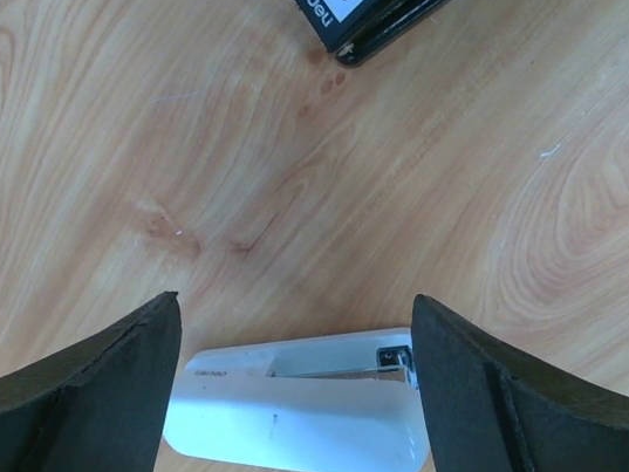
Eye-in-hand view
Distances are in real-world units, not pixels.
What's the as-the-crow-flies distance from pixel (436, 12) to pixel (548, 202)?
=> 7.4 centimetres
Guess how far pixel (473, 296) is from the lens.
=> 19.0 centimetres
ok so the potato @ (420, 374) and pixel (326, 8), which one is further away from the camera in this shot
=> The camera can't see the potato from here.
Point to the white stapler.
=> (298, 409)
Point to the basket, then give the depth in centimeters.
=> This photo doesn't show any basket.
